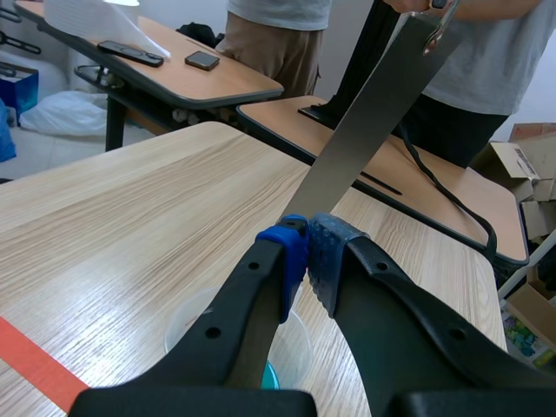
Operator: Of the point at (x=287, y=71) and the point at (x=208, y=353), which one is farther from the camera?
Robot: the point at (x=287, y=71)
Operator: What's the camera's distance to the point at (x=249, y=12)?
Robot: 1132 millimeters
Operator: closer to camera: the point at (x=92, y=131) or the point at (x=70, y=301)?
Robot: the point at (x=70, y=301)
Operator: Compute the depth difference, the point at (x=202, y=285) minus the point at (x=136, y=370).
Robot: 89 millimeters
Operator: how far the point at (x=136, y=370) from the point at (x=202, y=285)
Robot: 107 millimeters
